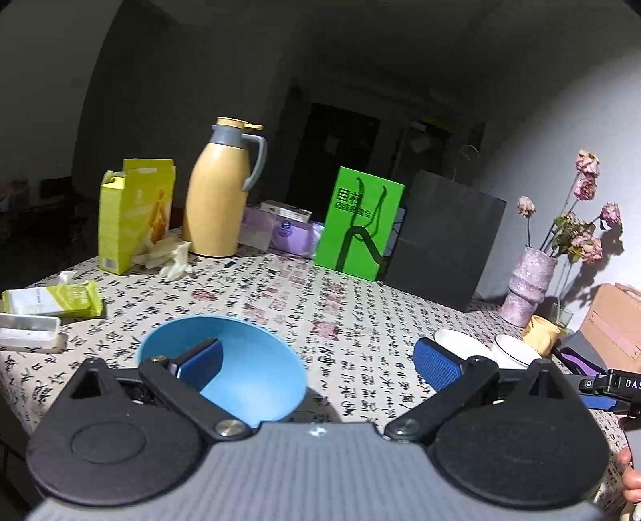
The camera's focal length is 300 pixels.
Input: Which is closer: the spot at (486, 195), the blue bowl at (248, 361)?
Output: the blue bowl at (248, 361)
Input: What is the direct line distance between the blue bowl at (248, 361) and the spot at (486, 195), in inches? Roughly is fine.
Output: 29 inches
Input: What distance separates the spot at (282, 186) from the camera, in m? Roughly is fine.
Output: 4.62 metres
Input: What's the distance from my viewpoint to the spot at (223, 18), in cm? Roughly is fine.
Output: 227 centimetres
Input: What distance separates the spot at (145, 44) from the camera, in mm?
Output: 2078 millimetres
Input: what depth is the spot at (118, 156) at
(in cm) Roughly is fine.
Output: 245 centimetres
